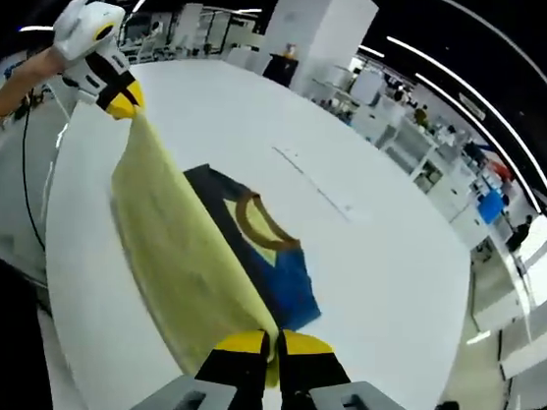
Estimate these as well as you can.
Input: Give the 3D distance separating point x=174, y=313 and point x=286, y=146.
Output: 50 centimetres
Input: How much distance separates the camera from point x=174, y=313?
Output: 18 centimetres
Input: Estimate depth: point x=352, y=239.
Output: 40 centimetres
